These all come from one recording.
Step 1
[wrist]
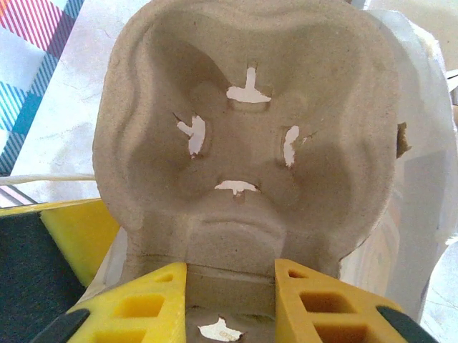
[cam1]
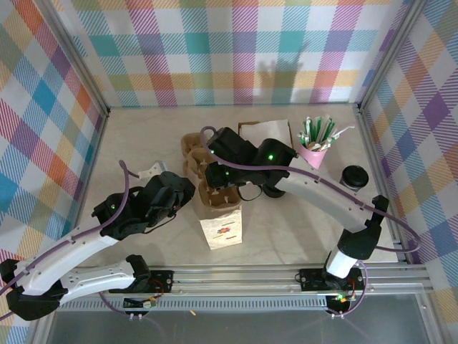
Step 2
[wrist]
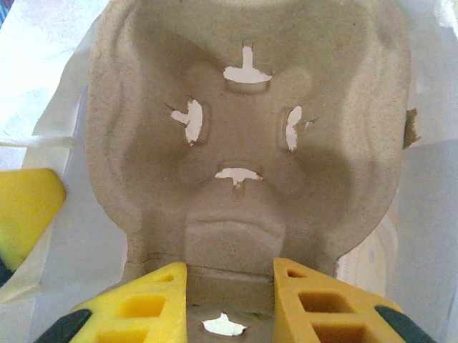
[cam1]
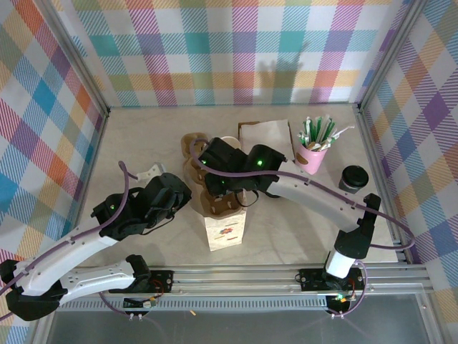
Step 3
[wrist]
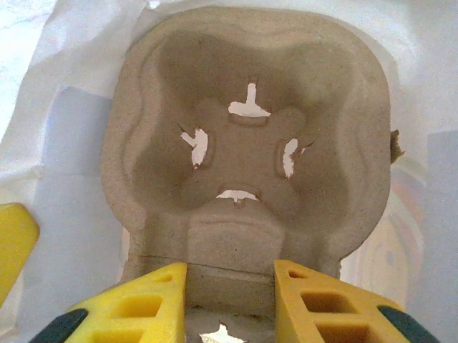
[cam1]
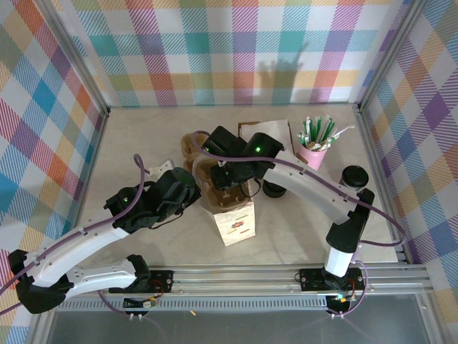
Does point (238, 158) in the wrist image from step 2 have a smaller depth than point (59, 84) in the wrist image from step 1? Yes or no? yes
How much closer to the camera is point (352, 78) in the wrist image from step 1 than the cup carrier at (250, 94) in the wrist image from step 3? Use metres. 0.040 metres
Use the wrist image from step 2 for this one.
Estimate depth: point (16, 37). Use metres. 0.443 metres
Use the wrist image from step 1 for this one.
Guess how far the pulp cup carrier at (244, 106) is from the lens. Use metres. 0.139 metres
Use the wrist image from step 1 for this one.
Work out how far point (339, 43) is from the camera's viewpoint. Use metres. 0.102 metres
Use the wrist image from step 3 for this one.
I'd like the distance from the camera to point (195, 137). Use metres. 0.142 metres
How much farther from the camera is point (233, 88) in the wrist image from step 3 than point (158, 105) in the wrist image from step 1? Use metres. 0.030 metres
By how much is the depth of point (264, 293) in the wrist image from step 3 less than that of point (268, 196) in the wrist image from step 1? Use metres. 0.044 metres
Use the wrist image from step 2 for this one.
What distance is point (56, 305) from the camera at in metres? 0.369 metres
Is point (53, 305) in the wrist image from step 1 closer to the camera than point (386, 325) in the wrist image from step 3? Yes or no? no
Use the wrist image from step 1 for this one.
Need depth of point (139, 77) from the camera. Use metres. 0.104 metres
